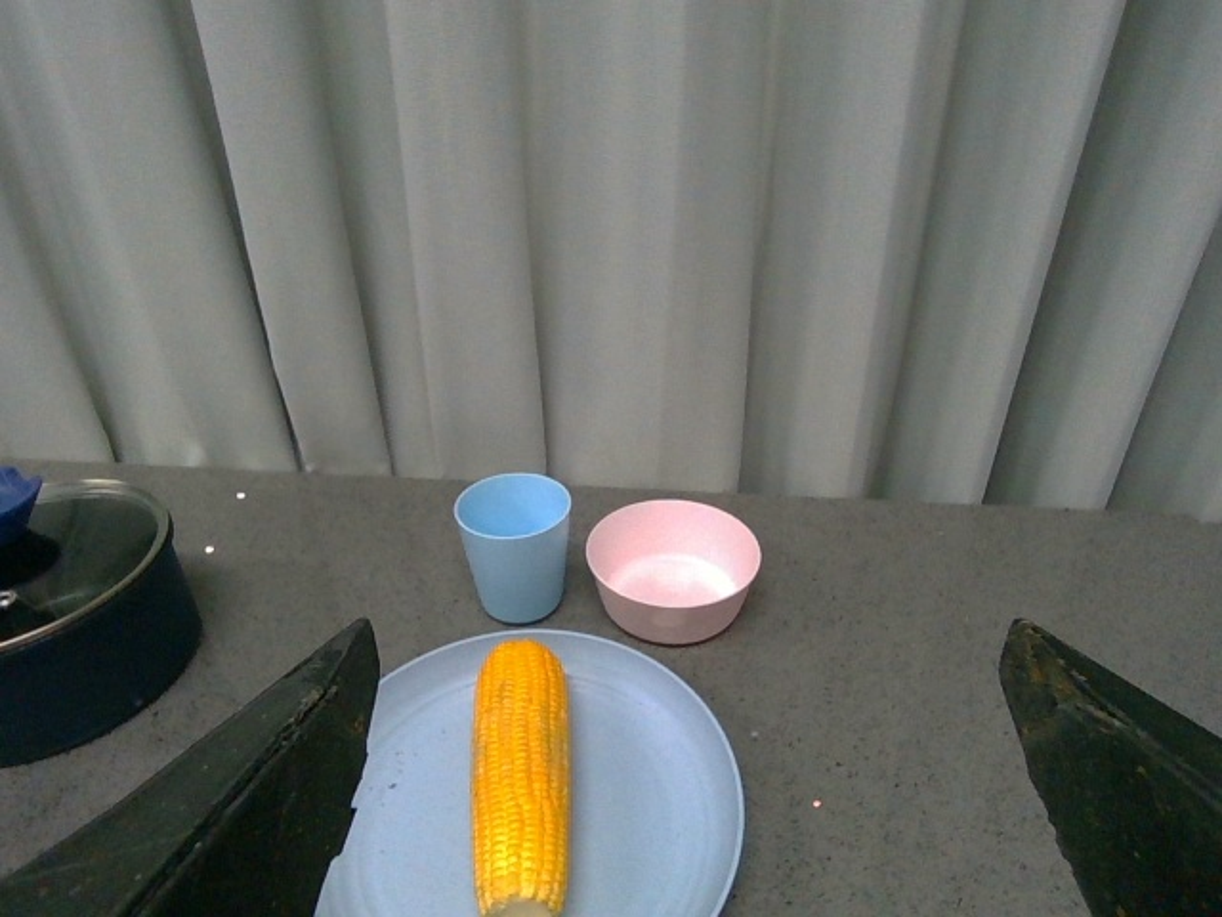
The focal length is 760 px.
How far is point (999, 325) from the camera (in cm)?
58.3
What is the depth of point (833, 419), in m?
0.64
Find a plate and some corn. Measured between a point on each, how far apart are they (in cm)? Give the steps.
Plate: at (650, 803), depth ≈ 39.9 cm
Corn: at (522, 770), depth ≈ 36.9 cm
Gap in the image plane ≈ 7.0 cm
Depth gap = 39.9 − 36.9 = 3.0 cm
Straight-line distance = √(gap in the image plane² + depth gap²) = √(7.0² + 3.0²) = 7.6 cm
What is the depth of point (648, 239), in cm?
56.2
